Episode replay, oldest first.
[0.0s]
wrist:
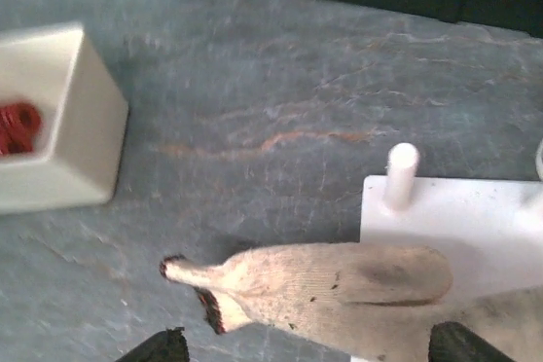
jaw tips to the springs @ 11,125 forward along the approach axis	219 mm
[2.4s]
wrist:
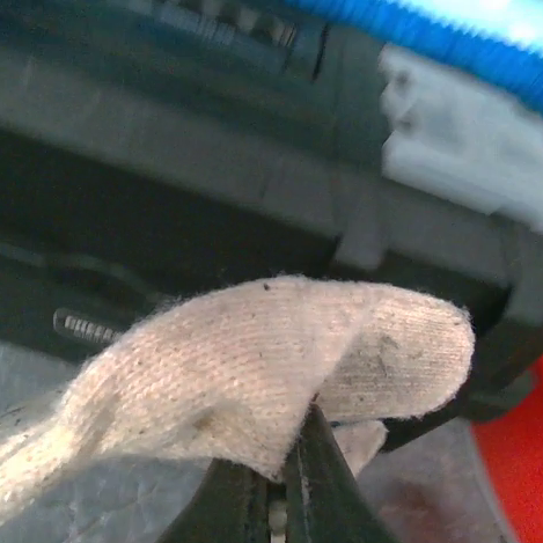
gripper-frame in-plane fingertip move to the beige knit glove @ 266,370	left: 0 mm; up: 21 mm
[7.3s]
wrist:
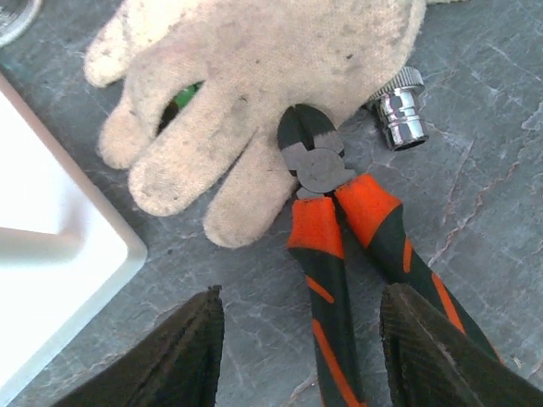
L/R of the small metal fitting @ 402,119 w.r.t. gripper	right
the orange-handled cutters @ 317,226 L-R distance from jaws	right: 8 mm
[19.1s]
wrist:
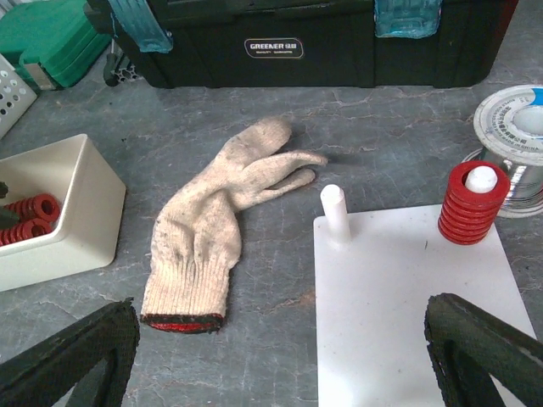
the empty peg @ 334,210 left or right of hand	right
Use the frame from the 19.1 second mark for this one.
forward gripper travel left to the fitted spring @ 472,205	87 mm
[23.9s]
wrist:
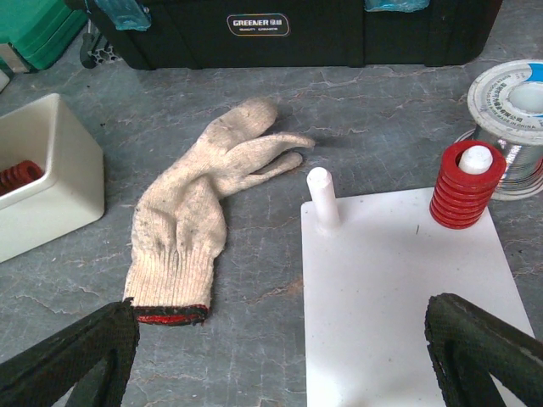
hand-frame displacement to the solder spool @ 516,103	right: 139 mm; up: 39 mm; forward: 124 mm
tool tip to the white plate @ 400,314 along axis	69 mm
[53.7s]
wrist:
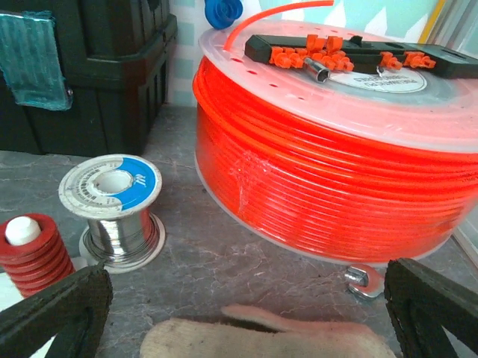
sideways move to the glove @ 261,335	right: 12 mm
